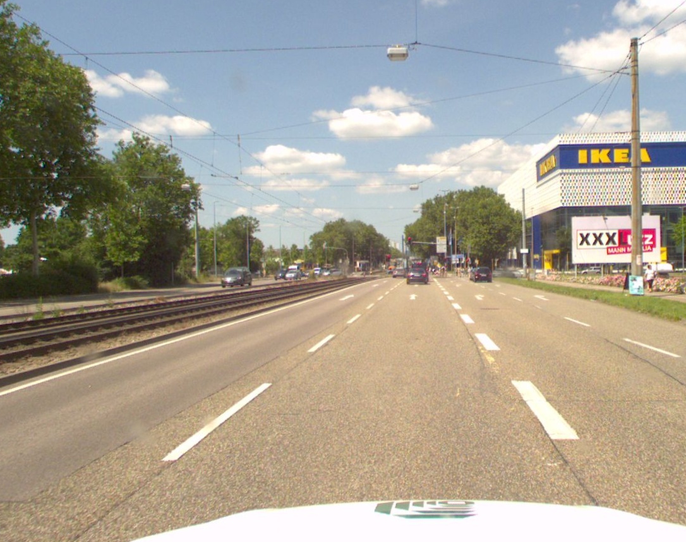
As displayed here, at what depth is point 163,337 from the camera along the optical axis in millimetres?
13872

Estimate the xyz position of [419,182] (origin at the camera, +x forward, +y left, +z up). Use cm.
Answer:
(4522, -597, 654)

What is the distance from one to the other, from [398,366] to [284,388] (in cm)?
222

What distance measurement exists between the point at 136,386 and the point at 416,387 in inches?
146

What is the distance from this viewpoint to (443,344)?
11887mm

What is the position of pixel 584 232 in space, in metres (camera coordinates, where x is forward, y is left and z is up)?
(53.72, -22.37, 3.44)

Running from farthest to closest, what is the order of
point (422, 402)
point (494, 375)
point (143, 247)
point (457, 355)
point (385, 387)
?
point (143, 247)
point (457, 355)
point (494, 375)
point (385, 387)
point (422, 402)

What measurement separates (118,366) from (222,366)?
173 centimetres

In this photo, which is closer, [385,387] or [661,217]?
[385,387]

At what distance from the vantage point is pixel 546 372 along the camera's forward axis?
333 inches

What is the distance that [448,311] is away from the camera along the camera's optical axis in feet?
68.7

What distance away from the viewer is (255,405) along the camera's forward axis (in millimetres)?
6968

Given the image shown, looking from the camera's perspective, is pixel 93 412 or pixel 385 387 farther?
pixel 385 387

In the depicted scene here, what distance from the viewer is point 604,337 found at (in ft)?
42.9

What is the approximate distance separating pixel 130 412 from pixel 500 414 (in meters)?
3.98

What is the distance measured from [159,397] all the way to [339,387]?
7.17ft

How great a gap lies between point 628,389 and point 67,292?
151ft

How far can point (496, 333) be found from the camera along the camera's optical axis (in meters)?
13.6

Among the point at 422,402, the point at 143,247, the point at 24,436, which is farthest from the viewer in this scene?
the point at 143,247

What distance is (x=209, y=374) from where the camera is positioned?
924cm

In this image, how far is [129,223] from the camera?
60.7m

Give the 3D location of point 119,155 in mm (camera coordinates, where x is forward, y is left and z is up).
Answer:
(65513, 22076, 11579)

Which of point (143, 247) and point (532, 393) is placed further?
point (143, 247)
